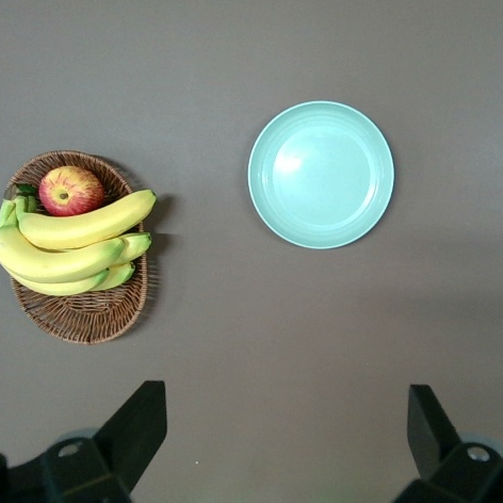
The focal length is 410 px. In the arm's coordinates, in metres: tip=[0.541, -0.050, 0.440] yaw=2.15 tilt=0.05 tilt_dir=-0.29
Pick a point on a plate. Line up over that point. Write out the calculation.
Plate: at (321, 164)
Going straight down, the gripper lands at: (318, 258)
Error right in the picture ≈ 0.006 m
Error up in the picture ≈ 0.132 m
Picture right, in the arm's axes = (cos(yaw), sin(yaw)) = (cos(2.15), sin(2.15)) = (-0.547, 0.837)
Picture up, in the arm's axes = (-sin(yaw), cos(yaw)) = (-0.837, -0.547)
Move = error right × picture right + error up × picture up = 0.006 × (-0.547, 0.837) + 0.132 × (-0.837, -0.547) = (-0.114, -0.067) m
Target = tip + move = (0.541, -0.050) + (-0.114, -0.067) = (0.427, -0.117) m
Distance to move = √((-0.114)² + (-0.067)²) = 0.132 m
Lined up before moving (within 0.02 m)? 0.132 ≥ 0.02, so no
